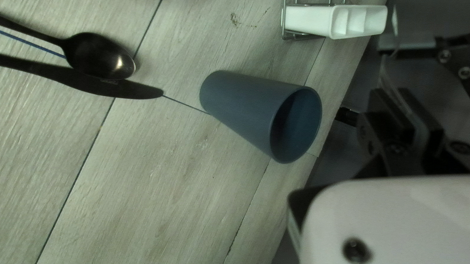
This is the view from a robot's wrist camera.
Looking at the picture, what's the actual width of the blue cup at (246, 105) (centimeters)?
7.3 centimeters

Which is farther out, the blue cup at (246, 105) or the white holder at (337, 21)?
The white holder

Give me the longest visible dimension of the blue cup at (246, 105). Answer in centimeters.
15.6 centimeters

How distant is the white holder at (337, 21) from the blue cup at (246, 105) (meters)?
0.185 meters

